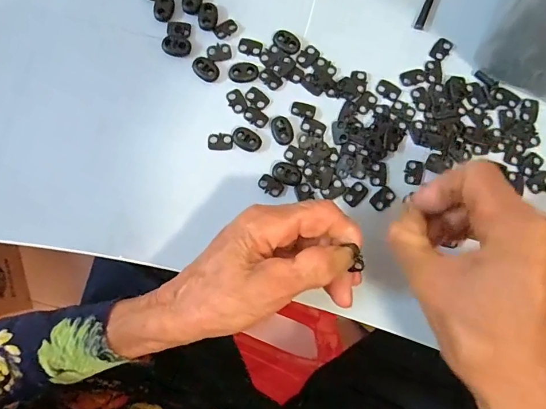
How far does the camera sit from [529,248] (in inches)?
7.57

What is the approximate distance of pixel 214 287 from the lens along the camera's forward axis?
226 mm

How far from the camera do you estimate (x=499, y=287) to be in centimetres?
19.7

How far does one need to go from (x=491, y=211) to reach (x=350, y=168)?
11.1 cm

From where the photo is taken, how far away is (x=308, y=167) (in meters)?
0.30

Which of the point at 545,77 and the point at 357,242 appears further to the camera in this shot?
the point at 545,77

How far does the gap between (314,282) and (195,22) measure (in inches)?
8.52

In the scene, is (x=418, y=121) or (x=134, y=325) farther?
(x=418, y=121)

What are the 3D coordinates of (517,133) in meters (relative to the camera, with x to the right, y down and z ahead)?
(0.178, -0.052, 0.302)

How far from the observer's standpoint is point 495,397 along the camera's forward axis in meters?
0.20

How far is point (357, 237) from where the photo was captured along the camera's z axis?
244 millimetres

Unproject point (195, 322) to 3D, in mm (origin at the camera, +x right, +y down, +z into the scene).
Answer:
(-44, 66, 229)

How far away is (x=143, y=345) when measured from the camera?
0.827 ft

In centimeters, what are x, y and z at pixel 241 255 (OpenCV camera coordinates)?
(-1.8, 2.9, 22.9)

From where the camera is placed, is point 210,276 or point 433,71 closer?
point 210,276

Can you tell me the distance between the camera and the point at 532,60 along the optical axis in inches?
11.99

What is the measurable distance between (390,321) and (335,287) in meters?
0.06

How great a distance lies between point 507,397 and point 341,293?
9.3 centimetres

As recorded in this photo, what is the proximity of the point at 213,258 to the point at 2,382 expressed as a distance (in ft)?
0.53

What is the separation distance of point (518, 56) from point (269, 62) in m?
0.18

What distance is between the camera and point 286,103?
0.30m
